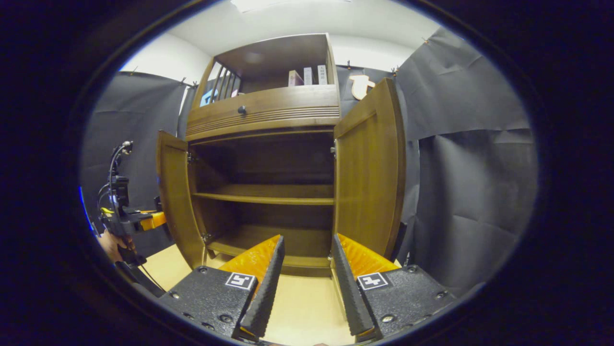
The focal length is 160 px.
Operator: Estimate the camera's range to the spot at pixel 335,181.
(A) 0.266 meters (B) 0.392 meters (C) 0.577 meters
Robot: B
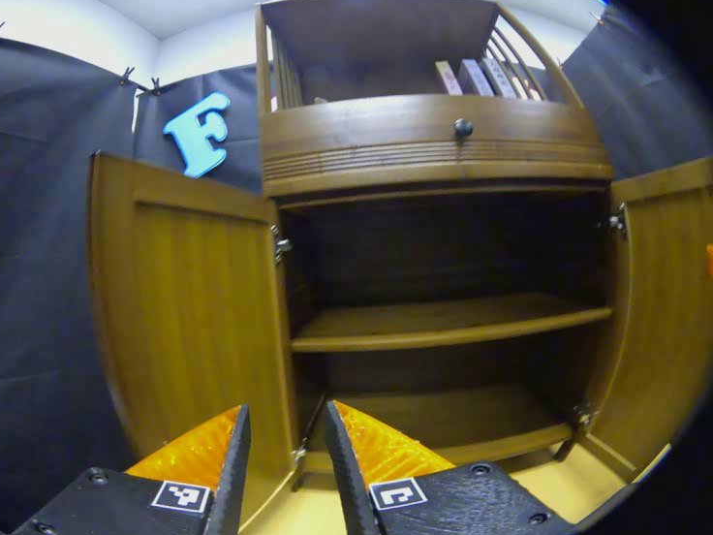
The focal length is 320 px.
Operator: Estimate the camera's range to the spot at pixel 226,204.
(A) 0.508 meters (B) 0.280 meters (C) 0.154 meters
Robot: B
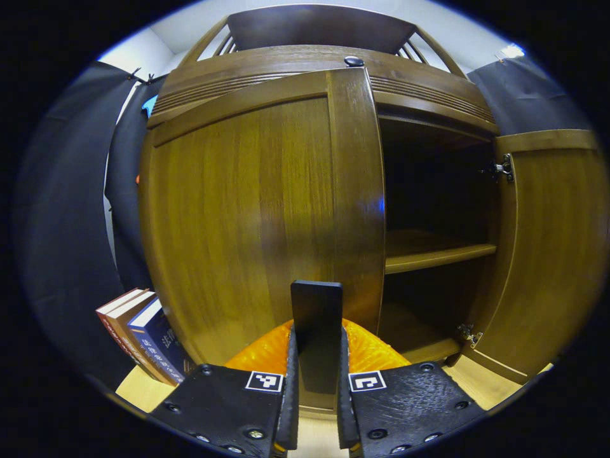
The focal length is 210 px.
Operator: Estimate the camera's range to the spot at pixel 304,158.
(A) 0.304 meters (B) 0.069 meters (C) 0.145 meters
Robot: C
